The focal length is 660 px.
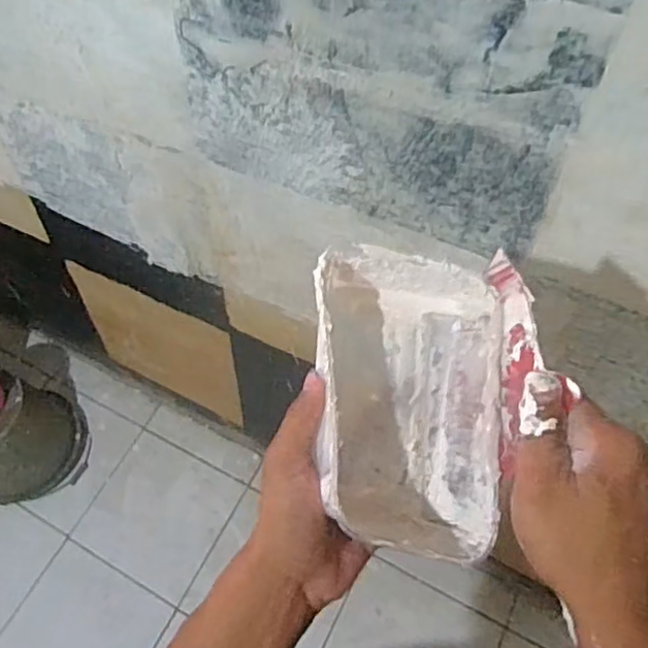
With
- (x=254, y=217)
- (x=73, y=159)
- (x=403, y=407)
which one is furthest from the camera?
(x=73, y=159)

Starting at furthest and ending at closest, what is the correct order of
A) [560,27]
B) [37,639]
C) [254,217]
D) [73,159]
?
1. [37,639]
2. [73,159]
3. [254,217]
4. [560,27]

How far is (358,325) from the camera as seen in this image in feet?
1.424

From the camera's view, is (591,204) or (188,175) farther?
(188,175)

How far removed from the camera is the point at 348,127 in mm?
670

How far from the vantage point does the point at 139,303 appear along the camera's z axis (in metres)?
1.400

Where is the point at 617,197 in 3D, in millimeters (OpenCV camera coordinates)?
(248, -109, 596)

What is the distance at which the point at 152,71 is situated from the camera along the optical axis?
2.397ft

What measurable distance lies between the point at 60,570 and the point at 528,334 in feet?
4.446

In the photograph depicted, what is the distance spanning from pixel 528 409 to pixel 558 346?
44.8cm

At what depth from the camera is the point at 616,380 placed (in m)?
0.783

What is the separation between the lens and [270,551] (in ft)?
1.241

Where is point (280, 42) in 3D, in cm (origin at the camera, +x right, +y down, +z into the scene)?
(-4.3, -27.0, 62.2)

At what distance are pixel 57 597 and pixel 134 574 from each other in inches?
6.83

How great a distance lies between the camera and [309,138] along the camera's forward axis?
27.83 inches

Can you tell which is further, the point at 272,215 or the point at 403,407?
the point at 272,215

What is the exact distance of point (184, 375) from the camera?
1489 millimetres

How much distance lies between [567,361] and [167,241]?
0.597 meters

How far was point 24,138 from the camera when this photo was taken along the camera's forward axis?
0.969 metres

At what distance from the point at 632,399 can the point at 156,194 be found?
0.661m

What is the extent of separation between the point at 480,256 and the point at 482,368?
33.2 cm

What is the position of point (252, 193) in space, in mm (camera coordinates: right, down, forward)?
(-92, -165, 819)

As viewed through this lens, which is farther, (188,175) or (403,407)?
(188,175)
